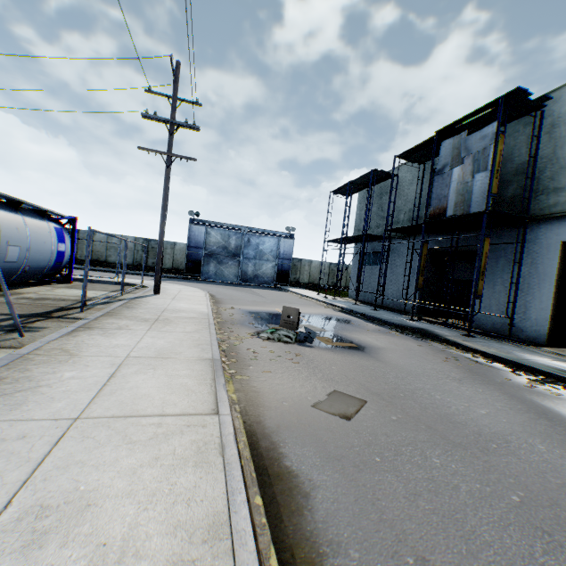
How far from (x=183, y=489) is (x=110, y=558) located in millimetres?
552

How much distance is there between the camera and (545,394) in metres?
5.69

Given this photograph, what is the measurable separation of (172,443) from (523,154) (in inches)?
642

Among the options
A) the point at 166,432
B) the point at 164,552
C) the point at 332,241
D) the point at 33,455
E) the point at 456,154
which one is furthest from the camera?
the point at 332,241

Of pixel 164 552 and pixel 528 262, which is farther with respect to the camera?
pixel 528 262

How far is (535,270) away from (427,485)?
12620 millimetres

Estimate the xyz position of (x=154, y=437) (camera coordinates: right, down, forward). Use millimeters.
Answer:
(-1172, 1409, 2607)

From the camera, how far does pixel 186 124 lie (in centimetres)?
1228

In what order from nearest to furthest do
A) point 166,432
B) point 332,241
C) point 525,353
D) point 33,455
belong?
1. point 33,455
2. point 166,432
3. point 525,353
4. point 332,241

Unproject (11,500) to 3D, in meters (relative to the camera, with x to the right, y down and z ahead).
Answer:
(-1.72, 1.38, 1.81)

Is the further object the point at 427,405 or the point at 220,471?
the point at 427,405

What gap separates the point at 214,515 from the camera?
6.12 feet

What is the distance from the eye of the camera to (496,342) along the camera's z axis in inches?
398

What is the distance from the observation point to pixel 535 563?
6.57ft

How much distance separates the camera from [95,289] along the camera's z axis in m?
12.0

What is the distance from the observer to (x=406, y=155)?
631 inches

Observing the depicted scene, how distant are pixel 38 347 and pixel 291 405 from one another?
410 centimetres

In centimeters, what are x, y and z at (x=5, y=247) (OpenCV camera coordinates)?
(-818, -105, 843)

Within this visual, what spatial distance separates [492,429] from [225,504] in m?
3.88

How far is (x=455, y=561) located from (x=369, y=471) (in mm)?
890

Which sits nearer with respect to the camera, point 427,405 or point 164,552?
point 164,552

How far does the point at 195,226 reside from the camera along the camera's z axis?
2988 cm

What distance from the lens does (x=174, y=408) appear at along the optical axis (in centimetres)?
314
